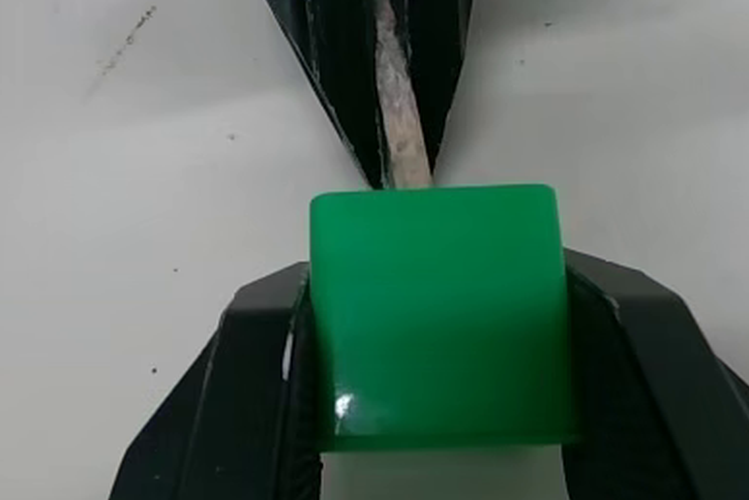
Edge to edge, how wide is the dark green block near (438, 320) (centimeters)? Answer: 2.6 centimeters
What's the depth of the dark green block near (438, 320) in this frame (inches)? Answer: 3.2 inches
